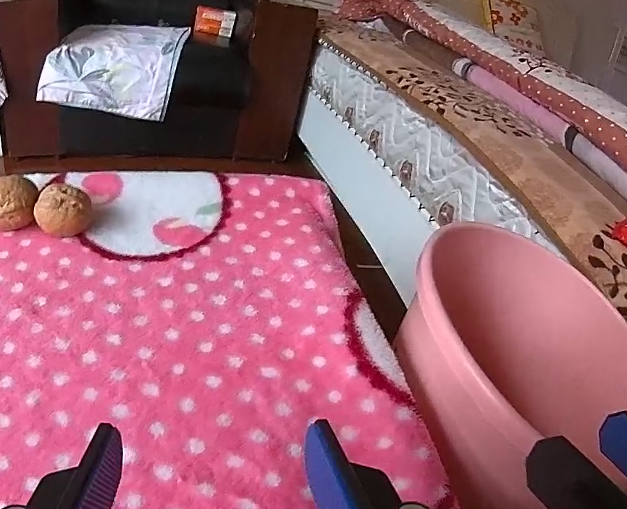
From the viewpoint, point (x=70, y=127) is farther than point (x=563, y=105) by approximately 37 centimeters.
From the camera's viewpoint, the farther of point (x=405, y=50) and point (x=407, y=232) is point (x=405, y=50).
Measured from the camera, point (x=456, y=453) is 22 centimeters away.
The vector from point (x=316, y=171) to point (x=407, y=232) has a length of 63 centimeters.
